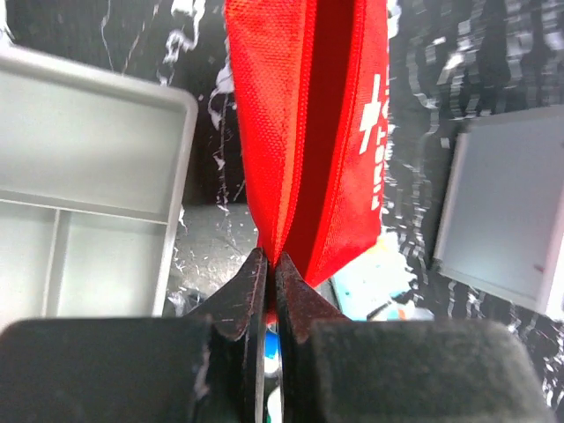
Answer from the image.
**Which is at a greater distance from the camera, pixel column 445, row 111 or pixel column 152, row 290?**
Pixel column 445, row 111.

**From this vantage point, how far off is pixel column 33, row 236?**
237 millimeters.

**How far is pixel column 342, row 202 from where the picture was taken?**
153 millimeters.

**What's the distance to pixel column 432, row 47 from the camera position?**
321 millimeters.

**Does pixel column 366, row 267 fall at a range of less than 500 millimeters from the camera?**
Yes.

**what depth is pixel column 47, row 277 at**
242 millimeters.

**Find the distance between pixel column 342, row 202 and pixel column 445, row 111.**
248 millimeters.

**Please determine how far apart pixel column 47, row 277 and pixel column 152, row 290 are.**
73 millimeters.

